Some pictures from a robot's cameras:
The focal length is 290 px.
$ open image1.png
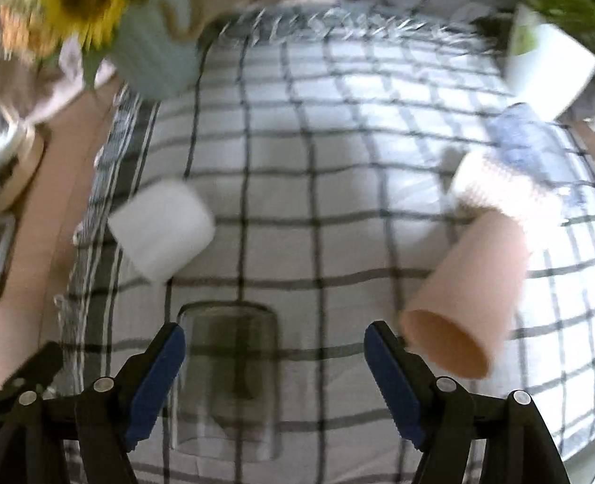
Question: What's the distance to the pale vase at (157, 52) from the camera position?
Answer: 25.6 centimetres

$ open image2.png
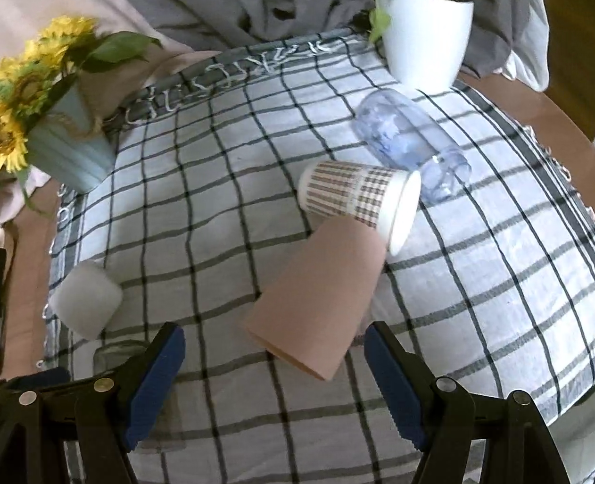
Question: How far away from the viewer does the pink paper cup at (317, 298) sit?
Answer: 17.8 centimetres

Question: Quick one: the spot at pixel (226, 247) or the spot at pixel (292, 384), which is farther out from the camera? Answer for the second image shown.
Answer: the spot at pixel (226, 247)

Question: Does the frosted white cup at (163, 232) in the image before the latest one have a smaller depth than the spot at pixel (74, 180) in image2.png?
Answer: yep

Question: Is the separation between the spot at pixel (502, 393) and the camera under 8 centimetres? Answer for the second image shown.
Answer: nope

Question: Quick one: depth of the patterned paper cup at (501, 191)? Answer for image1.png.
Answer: 18.6 centimetres

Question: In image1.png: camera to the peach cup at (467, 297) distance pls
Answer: 14.0 centimetres

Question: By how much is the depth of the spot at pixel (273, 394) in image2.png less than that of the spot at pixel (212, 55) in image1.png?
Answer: 16.2 centimetres

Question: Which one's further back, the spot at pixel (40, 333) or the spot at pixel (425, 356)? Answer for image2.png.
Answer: the spot at pixel (40, 333)

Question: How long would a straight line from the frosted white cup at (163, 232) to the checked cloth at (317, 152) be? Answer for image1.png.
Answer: 16.3 centimetres

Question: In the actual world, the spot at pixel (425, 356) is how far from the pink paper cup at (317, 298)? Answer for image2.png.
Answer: 11.0 centimetres

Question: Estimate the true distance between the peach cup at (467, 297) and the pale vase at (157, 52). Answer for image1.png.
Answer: 37.7 centimetres

